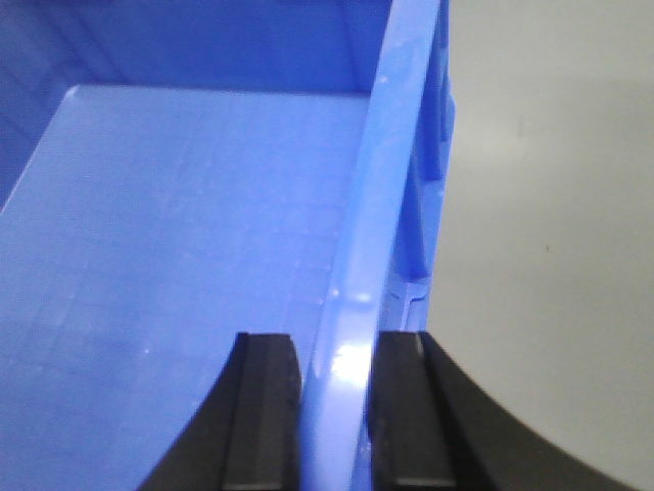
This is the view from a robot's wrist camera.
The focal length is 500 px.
**Work out how far the bin floor seen at <173, 236> is from the camera's viewpoint. (in m) Answer in a sentence.**
The bin floor seen at <173, 236> is at a depth of 0.338 m.

**How far is the bin floor seen at <173, 236> from the spot at pixel <209, 160>? (in m) Answer in a sentence.**
In the real scene, the bin floor seen at <173, 236> and the spot at pixel <209, 160> are separated by 0.061 m, point to point.

**what is distance of the spot at pixel <198, 167> to the camera
(in m) Answer in a sentence.**
Seen from the camera, the spot at pixel <198, 167> lies at a depth of 0.358 m.

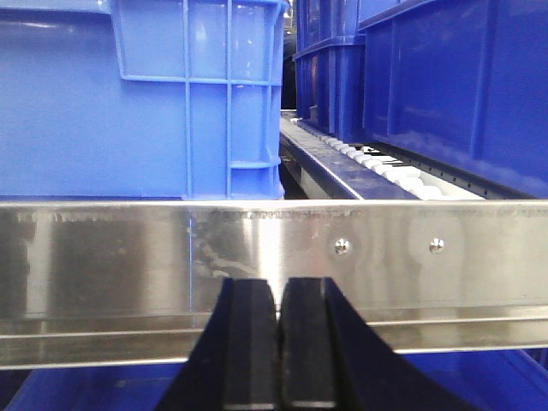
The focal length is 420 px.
**Work out how far the spot at pixel <250, 363> is from the camera's viewpoint. (in m) Answer in a sentence.**
The spot at pixel <250, 363> is at a depth of 0.078 m.

**How far is the roller track seen at <377, 167> from the spot at pixel <76, 224>? (in m) Answer in a sentence.**
In the real scene, the roller track seen at <377, 167> and the spot at pixel <76, 224> are separated by 0.290 m, point to point.

**what is distance of the roller track seen at <377, 167> to the camera
(in m) Answer in a sentence.**
Seen from the camera, the roller track seen at <377, 167> lies at a depth of 0.427 m.

